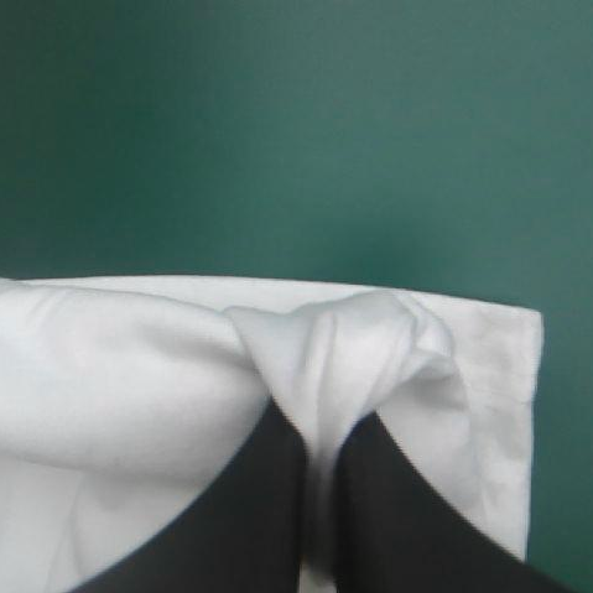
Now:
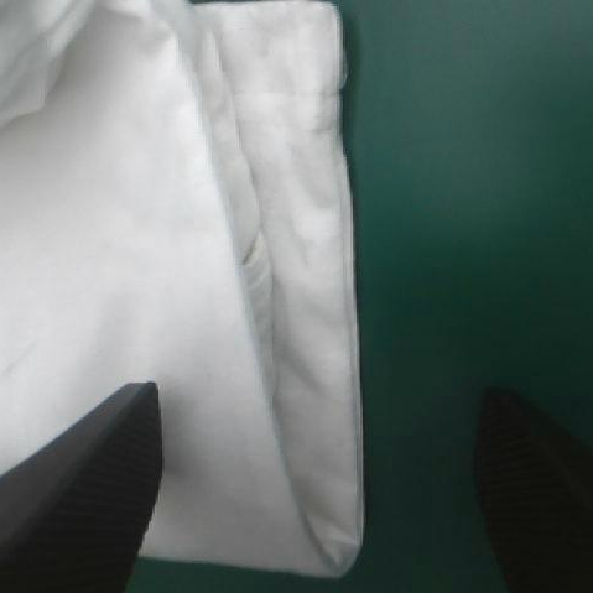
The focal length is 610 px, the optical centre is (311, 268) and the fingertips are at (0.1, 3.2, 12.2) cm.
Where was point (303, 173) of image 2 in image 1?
[504, 432]
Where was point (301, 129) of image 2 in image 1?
[512, 400]
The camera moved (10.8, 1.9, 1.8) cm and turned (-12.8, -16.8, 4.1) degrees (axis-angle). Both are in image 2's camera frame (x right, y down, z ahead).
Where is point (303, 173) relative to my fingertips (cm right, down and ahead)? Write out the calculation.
In image 1: (504, 432)
Lens distortion: small
Without the rotation = (504, 432) rotated by (12.8, 16.8, -4.1) degrees = (725, 282)
Shift in x = 725 - 303 = 422 px
Pixels from centre = 725 - 311 = 414 px
Depth = (focal length * move right - pixels from centre * move ahead) / shift = (610 * 10.8 - 414 * 1.8) / 422 = (6588 - 745.2) / 422 = 5842.8 / 422 = 13.8 cm
Right of the camera = (x - centre x) * depth / focal length = (303 - 311) * 13.8 / 610 = -0.2 cm
Down from the camera = (y - centre y) * depth / focal length = (173 - 268) * 13.8 / 610 = -2.1 cm
From the fingertips = (right, down, depth) - fingertips = (-0.2, -2.1, 13.8) - (0.1, 3.2, 12.2) = (-0.3, -5.3, 1.6) cm
Would closing now pinch that exact spot? no
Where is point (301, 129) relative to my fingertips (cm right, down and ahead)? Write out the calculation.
In image 1: (512, 400)
Lens distortion: small
Without the rotation = (512, 400) rotated by (12.8, 16.8, -4.1) degrees = (737, 247)
Shift in x = 737 - 301 = 436 px
Pixels from centre = 737 - 311 = 426 px
Depth = (focal length * move right - pixels from centre * move ahead) / shift = (610 * 10.8 - 426 * 1.8) / 436 = (6588 - 766.8) / 436 = 5821.2 / 436 = 13.4 cm
Right of the camera = (x - centre x) * depth / focal length = (301 - 311) * 13.4 / 610 = -0.2 cm
Down from the camera = (y - centre y) * depth / focal length = (129 - 268) * 13.4 / 610 = -3.1 cm
From the fingertips = (right, down, depth) - fingertips = (-0.2, -3.1, 13.4) - (0.1, 3.2, 12.2) = (-0.3, -6.3, 1.2) cm
Would closing now pinch that exact spot? no
